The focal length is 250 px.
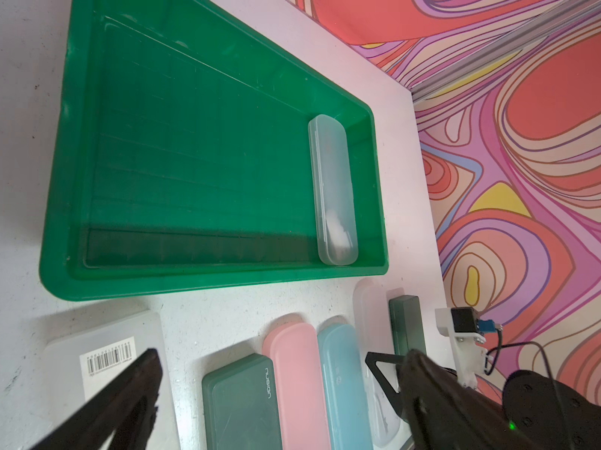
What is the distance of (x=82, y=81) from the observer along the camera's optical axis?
14.9cm

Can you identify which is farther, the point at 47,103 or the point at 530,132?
the point at 530,132

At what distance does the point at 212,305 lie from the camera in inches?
9.81

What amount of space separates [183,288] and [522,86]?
2.609 ft

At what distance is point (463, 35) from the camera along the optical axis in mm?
586

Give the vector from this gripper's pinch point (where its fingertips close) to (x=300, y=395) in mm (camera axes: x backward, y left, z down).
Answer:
(-197, -6, 134)

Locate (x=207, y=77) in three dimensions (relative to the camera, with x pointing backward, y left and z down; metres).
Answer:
(-0.274, 0.106, -0.156)

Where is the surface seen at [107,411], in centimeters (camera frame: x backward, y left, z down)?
(-6.4, 5.2, 4.7)

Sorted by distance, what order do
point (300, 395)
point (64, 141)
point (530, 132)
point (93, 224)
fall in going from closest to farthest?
1. point (64, 141)
2. point (93, 224)
3. point (300, 395)
4. point (530, 132)

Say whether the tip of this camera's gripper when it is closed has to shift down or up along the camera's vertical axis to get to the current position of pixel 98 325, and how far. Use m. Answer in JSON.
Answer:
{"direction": "down", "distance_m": 0.024}

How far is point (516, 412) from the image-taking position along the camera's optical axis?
245 mm

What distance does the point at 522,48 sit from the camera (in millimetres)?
605

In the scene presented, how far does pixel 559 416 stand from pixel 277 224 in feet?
0.99

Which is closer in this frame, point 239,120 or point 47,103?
point 47,103

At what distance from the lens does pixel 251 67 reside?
283 millimetres

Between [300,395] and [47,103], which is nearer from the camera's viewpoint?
[47,103]

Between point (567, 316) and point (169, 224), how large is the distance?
760 mm

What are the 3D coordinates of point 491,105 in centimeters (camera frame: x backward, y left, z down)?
(-64.6, -45.6, -27.2)

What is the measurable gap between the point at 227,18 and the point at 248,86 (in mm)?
80

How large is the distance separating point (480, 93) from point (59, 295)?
857 mm

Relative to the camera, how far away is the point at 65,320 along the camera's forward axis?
0.564 ft

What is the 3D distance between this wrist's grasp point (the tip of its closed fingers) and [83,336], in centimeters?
15.7

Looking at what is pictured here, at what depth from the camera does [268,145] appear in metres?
0.32

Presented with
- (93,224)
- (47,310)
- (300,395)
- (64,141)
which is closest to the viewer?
(64,141)

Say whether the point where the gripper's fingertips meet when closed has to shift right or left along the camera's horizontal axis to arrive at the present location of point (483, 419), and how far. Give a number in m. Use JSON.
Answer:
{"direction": "right", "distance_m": 0.052}

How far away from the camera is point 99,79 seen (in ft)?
0.67

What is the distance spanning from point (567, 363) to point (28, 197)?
0.88m
